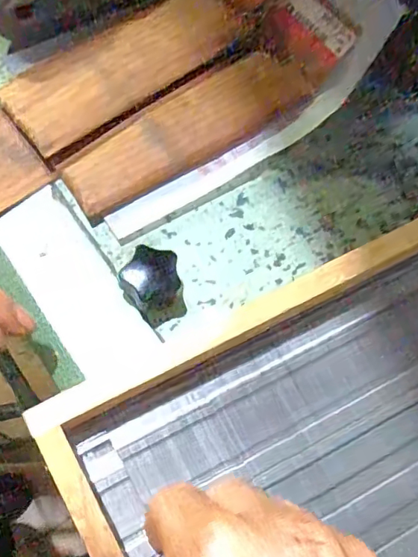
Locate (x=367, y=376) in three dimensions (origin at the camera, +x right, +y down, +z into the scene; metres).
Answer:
(0.077, 0.052, 0.271)

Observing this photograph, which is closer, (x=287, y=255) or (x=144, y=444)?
(x=144, y=444)

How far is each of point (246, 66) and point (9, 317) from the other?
199 mm

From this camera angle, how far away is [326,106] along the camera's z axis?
315 mm

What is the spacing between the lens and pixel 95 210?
276 mm

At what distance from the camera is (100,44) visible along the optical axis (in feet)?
1.036

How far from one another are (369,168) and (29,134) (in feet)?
0.632

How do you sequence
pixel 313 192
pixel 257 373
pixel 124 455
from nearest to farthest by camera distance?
pixel 124 455
pixel 257 373
pixel 313 192

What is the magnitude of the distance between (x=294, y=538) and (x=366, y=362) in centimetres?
14.7

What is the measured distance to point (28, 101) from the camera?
29.4cm

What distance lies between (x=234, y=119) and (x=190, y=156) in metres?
0.034

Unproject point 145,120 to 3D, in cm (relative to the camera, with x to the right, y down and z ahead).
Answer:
(-3.8, -8.5, 30.2)

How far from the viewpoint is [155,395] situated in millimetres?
244

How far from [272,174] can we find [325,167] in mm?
30

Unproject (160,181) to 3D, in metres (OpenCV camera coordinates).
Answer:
(-0.029, -0.050, 0.294)

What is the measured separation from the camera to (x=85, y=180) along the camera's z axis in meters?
0.282

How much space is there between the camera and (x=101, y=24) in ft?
1.075

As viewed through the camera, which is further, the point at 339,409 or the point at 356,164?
the point at 356,164

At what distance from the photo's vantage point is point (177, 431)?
0.788 ft

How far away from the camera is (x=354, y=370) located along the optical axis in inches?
10.67

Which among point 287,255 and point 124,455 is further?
point 287,255

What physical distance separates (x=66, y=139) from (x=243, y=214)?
0.344 ft

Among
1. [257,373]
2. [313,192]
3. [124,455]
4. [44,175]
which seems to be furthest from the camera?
[313,192]
